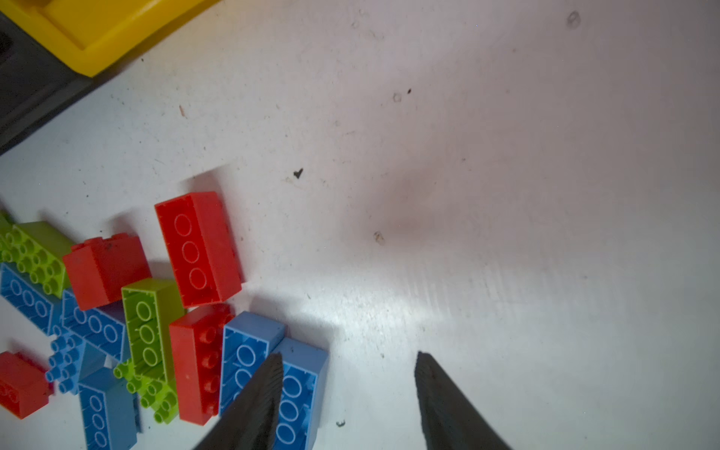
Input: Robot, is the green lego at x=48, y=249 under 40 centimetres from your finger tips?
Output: yes
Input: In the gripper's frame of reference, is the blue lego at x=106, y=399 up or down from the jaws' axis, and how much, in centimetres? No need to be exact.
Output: 12 down
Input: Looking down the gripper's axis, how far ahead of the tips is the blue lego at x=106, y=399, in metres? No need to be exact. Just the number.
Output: 0.06
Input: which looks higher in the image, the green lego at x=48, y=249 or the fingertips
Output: the green lego at x=48, y=249
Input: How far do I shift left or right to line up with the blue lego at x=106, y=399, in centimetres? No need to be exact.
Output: 19 left
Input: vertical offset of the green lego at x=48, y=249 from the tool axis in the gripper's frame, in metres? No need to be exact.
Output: 0.02 down
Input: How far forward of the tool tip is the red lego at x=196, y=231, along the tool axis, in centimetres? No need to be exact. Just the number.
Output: 7
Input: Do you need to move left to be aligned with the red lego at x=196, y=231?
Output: yes
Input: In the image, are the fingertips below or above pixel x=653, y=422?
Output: above
